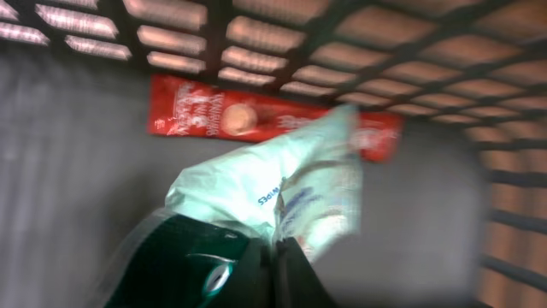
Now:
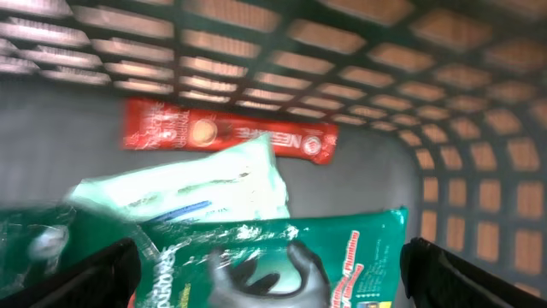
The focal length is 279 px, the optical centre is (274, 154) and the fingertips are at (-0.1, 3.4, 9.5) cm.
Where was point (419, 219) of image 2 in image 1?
[488, 230]
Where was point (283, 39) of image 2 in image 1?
out of view
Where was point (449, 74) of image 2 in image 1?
out of view
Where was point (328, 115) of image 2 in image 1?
[391, 104]
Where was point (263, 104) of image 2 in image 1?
[314, 88]
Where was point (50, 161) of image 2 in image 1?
[67, 147]
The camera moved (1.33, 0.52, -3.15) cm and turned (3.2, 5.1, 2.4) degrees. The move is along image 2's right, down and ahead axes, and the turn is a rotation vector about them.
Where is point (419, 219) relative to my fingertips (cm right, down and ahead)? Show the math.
Same point in image 1: (488, 230)
Lens distortion: small
With the camera's turn undone = (488, 230) rotated by (-3.2, -5.1, -2.4) degrees = (457, 234)
Parallax in x = 457 − 419 = 38 px
Pixels from centre = 457 − 274 = 183 px
Depth = (focal length × move right − pixels from centre × move ahead) / parallax = (279 × 1.33 − 183 × (-3.15)) / 38 = (371.07 − (-576.45)) / 38 = 947.52 / 38 = 24.9 cm
Right of the camera = (x − centre x) × depth / focal length = (419 − 274) × 24.9 / 279 = 12.9 cm
Down from the camera = (y − centre y) × depth / focal length = (219 − 154) × 24.9 / 279 = 5.8 cm
From the fingertips = (right, down, depth) − fingertips = (12.9, 5.8, 24.9) − (-0.1, 3.4, 9.5) = (13.0, 2.4, 15.4) cm
Between the fingers? no
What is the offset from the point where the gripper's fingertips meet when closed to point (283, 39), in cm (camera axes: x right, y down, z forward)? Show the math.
Same point in image 1: out of view, so can't triangulate
Depth ≈ 10.6 cm
Right of the camera = (x − centre x) × depth / focal length = (283 − 274) × 10.6 / 279 = 0.3 cm
Down from the camera = (y − centre y) × depth / focal length = (39 − 154) × 10.6 / 279 = -4.4 cm
From the fingertips = (right, down, depth) − fingertips = (0.3, -4.4, 10.6) − (-0.1, 3.4, 9.5) = (0.4, -7.8, 1.1) cm
Between the fingers? no
